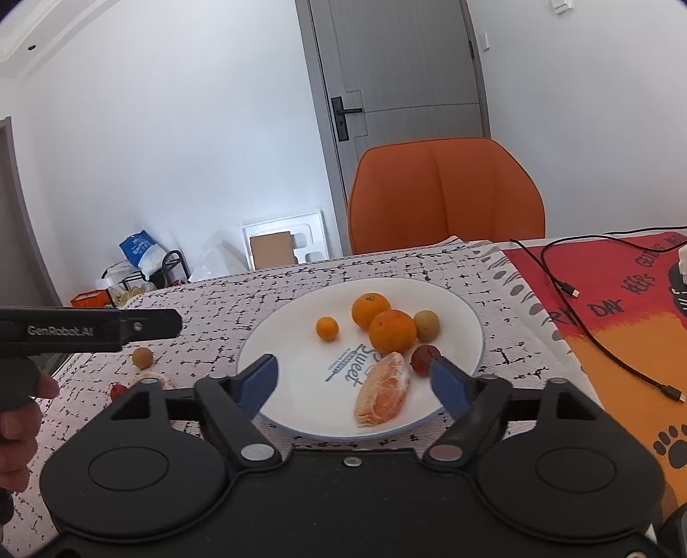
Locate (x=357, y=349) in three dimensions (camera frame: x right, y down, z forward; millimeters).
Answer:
(4, 62, 299)

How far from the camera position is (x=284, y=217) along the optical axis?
171.7cm

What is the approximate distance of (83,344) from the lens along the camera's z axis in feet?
0.373

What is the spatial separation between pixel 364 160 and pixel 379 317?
535 millimetres

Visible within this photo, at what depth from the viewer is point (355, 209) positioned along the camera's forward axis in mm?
673

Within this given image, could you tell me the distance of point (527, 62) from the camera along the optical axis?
876mm

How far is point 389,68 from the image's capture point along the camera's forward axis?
1342 mm

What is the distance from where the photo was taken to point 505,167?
2.222 feet

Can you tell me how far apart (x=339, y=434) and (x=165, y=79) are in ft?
6.707

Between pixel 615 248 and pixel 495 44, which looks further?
pixel 495 44

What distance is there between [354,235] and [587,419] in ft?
2.052

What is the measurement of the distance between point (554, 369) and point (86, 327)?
32.0 cm

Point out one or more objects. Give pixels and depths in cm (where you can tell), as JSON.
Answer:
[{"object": "small tan fruit", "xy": [142, 357], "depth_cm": 31.3}, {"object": "orange chair", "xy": [447, 193], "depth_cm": 73.7}, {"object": "white plate", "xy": [464, 318], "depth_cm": 26.3}, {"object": "dark red fruit", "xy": [424, 357]}, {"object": "peeled citrus segment", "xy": [384, 391], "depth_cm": 21.9}, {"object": "tan round fruit", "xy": [426, 325], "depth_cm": 27.5}]

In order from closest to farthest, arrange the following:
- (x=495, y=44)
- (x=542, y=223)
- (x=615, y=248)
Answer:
1. (x=615, y=248)
2. (x=542, y=223)
3. (x=495, y=44)

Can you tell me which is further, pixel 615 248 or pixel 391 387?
pixel 615 248

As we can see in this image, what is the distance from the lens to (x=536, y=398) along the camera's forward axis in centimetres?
7.6

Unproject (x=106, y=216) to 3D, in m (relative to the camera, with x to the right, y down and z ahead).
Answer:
(-1.715, -0.467, 1.712)

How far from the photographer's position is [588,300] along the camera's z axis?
30.1 cm
